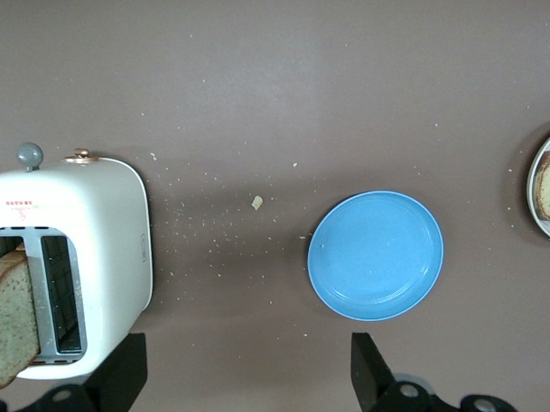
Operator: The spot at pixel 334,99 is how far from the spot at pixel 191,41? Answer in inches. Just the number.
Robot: 8.0
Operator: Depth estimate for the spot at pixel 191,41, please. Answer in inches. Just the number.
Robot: 17.7
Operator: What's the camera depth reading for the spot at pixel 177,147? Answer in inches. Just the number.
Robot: 18.8
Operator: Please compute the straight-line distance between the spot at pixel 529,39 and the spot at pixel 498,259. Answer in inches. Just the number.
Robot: 12.4
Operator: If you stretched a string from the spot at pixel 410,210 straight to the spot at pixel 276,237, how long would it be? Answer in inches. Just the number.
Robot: 7.7
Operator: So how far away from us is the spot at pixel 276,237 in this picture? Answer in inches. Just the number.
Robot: 20.1
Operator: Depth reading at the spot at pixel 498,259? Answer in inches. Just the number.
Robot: 21.2
